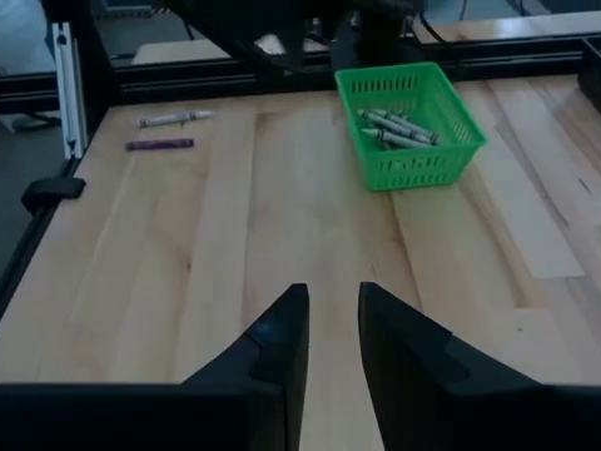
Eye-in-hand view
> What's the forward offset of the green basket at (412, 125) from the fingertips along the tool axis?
0.354 m
